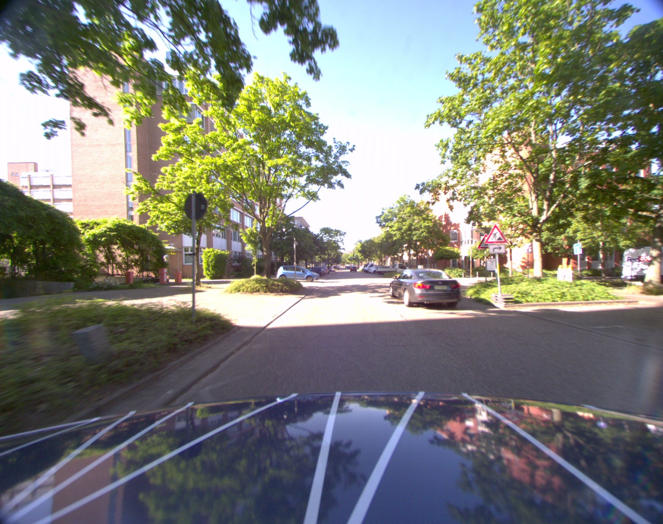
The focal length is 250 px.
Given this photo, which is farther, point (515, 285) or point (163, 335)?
point (515, 285)

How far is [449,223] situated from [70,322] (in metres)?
47.0

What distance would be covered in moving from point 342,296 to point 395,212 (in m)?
19.2

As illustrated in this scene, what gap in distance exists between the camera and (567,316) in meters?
7.00

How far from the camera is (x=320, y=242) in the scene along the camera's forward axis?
58639 mm

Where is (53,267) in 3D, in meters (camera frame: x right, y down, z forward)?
(-17.37, 0.38, 15.99)

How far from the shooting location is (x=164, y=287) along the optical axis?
17.2 metres

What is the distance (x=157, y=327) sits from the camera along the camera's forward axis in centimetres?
497

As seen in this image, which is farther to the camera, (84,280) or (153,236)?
(153,236)

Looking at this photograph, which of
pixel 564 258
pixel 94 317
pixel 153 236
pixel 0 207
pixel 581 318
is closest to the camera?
pixel 94 317

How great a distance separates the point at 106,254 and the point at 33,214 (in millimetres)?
12503

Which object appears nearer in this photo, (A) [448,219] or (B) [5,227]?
(B) [5,227]

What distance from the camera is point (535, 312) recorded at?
25.8 feet

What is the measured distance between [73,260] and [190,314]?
1681 cm

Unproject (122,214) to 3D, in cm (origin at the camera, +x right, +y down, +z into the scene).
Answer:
(-2358, -535, 2888)

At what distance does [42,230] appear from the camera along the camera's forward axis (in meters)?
14.2

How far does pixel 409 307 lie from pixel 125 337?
8364 millimetres

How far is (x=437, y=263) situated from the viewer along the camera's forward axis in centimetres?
4625

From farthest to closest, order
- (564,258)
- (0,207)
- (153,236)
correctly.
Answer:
(564,258), (153,236), (0,207)

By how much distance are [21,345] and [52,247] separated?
17.4 m

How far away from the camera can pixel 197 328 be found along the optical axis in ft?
17.8

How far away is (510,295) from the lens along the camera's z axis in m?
9.01

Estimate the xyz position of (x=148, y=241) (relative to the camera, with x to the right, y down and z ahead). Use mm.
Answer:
(-15903, -1785, 22092)
